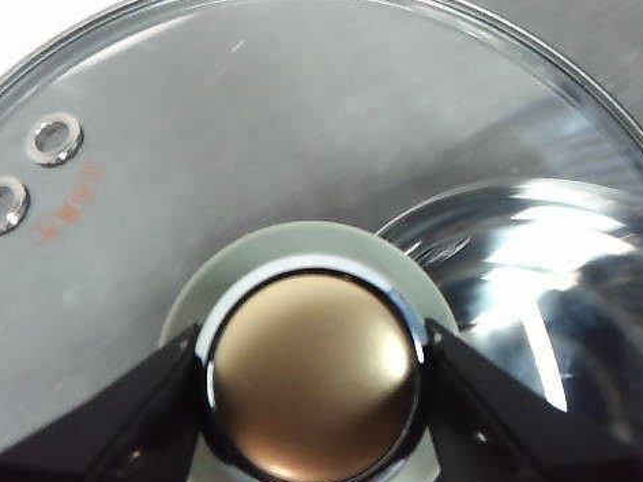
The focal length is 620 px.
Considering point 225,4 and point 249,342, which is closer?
point 249,342

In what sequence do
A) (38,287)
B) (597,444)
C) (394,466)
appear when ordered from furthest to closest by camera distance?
1. (38,287)
2. (394,466)
3. (597,444)

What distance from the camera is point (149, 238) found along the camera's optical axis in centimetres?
17.9

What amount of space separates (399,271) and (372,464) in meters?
0.038

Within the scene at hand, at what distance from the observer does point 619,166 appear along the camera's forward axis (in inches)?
6.77

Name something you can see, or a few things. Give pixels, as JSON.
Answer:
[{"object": "glass lid", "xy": [209, 162]}]

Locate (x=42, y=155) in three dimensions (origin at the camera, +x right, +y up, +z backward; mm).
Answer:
(-83, 26, -184)

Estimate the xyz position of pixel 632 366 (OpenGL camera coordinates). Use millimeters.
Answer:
(83, -34, -169)

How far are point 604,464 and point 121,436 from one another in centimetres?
6.0

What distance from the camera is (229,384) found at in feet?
0.352

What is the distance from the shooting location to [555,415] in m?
0.091

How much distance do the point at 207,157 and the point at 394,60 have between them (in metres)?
0.064

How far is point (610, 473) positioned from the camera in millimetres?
61

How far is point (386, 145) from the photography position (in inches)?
7.21

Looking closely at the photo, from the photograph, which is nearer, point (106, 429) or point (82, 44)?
point (106, 429)

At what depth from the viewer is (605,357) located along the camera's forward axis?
6.79 inches

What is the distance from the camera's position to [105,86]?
190 mm

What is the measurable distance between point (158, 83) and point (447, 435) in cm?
13.6
